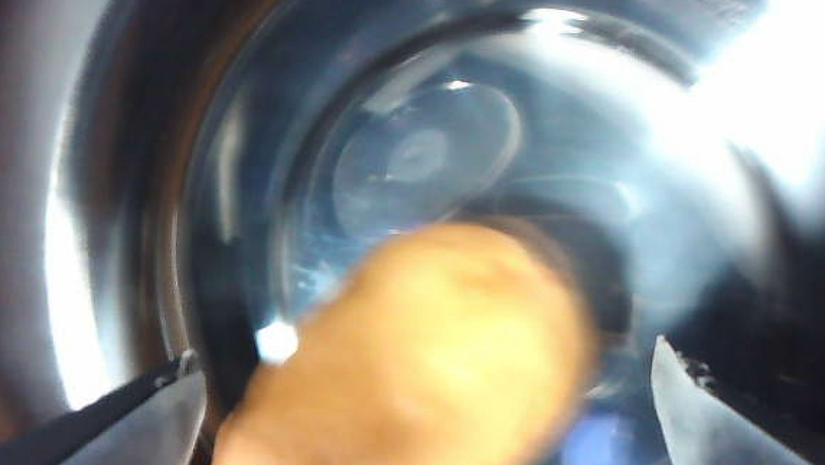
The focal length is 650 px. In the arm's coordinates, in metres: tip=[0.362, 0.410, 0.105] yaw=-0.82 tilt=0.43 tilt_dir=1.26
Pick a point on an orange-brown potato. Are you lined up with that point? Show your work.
Orange-brown potato: pixel (407, 392)
Spot straight below the gripper: (433, 370)
Gap right in the image ≈ -0.002 m
Gap up in the image ≈ -0.001 m
Image right, in the arm's axes = (cos(yaw), sin(yaw)) = (cos(-0.82), sin(-0.82)) = (0.682, -0.731)
Image up, in the arm's axes = (-sin(yaw), cos(yaw)) = (0.731, 0.682)
Move = gap right × image right + gap up × image up = -0.002 × (0.682, -0.731) + (-0.001) × (0.731, 0.682) = (-0.002, 0.001) m
New position = tip + move = (0.362, 0.410) + (-0.002, 0.001) = (0.360, 0.411) m
Distance to move = √((-0.002)² + 0.001²) = 0.002 m
Lined up (within 0.02 m)? 0.002 < 0.02, so yes
